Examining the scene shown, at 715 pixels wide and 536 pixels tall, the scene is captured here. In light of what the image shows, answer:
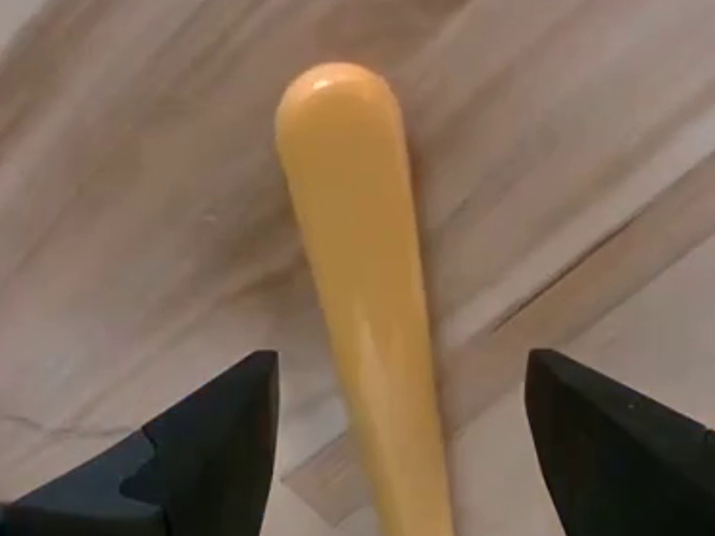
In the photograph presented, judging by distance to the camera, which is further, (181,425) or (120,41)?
(120,41)

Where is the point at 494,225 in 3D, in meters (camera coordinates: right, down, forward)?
(0.027, -0.008, 0.121)

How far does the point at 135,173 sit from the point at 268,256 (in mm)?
29

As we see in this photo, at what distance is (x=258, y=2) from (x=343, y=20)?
0.57 inches

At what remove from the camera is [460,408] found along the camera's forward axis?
0.14m

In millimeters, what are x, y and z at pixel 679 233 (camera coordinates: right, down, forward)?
(64, -7, 124)

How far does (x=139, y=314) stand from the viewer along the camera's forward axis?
0.406 ft

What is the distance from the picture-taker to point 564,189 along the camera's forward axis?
119mm

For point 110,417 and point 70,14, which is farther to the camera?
point 110,417

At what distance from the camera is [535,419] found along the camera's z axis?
10.2cm

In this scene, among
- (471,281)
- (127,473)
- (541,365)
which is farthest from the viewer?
(471,281)

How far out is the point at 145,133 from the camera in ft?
0.36

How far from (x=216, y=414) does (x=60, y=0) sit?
0.07 meters

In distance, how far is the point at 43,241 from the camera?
117 mm

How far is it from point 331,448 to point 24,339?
0.07 meters

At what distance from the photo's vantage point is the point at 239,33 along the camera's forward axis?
10.6 centimetres

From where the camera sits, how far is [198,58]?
0.352 feet

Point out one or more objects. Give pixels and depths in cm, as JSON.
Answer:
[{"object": "orange-handled spoon", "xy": [366, 287], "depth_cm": 11.0}]
